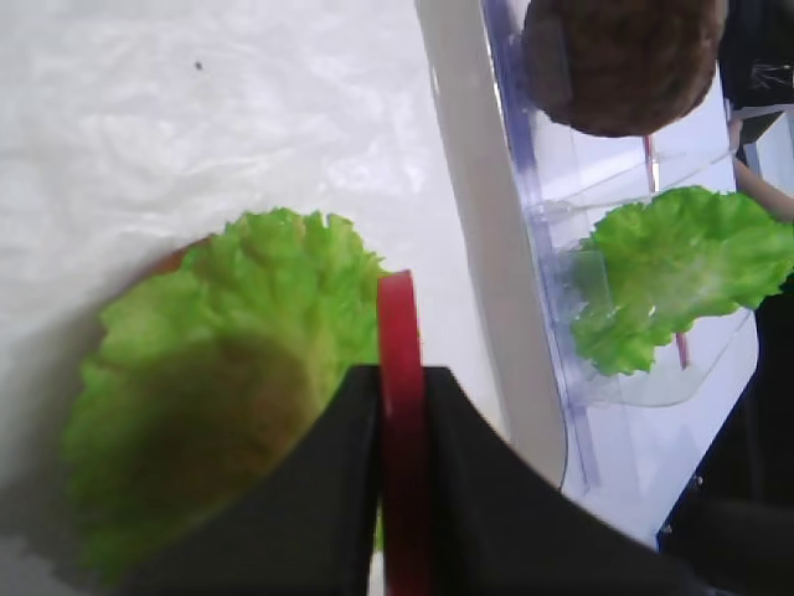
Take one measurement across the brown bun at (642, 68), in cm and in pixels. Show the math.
Actual size ≈ 8.4 cm
Edge pixels: (525, 68), (715, 68)
Size in pixels = 715 - 525 = 190 px
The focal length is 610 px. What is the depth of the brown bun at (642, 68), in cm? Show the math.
Distance = focal length × actual size / size in pixels = 610 × 8.4 / 190 = 27.0 cm
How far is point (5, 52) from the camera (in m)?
0.150
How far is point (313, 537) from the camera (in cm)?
6.3
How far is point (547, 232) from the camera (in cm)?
32.1
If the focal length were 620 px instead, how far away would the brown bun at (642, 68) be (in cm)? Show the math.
Distance = focal length × actual size / size in pixels = 620 × 8.4 / 190 = 27.4 cm
